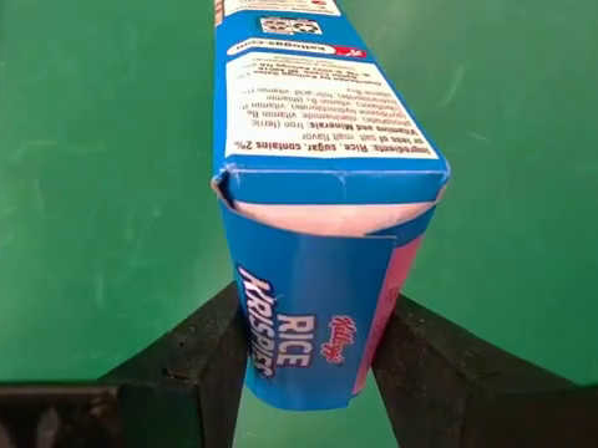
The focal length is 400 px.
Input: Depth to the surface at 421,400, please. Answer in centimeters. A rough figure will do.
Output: 7 cm from the camera.
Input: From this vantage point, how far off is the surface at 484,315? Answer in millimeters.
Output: 245 mm, roughly.
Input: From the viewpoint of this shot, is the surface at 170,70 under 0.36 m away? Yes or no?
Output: Yes.
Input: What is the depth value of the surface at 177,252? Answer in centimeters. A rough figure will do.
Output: Approximately 22 cm.
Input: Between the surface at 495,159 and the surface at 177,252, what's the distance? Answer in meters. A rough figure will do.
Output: Best guess: 0.17 m.
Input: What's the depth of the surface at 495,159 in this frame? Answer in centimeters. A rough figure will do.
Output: Depth: 21 cm.
